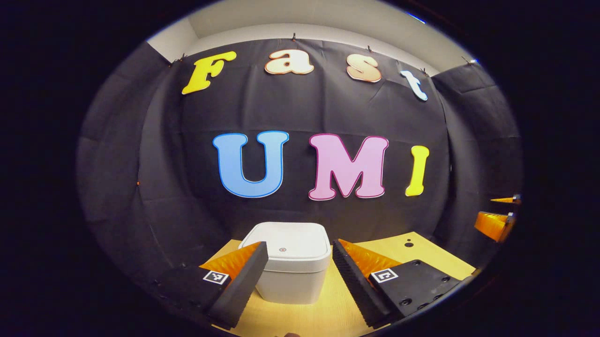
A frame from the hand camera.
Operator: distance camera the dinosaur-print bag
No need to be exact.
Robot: I can't find the dinosaur-print bag in this picture.
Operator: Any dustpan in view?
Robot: no
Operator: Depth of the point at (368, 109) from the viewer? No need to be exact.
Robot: About 575 millimeters.
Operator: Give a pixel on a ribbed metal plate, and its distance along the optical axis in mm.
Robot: This image doesn't seem to have a ribbed metal plate in it.
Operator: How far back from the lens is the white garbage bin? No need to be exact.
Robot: The white garbage bin sits about 245 millimeters away.
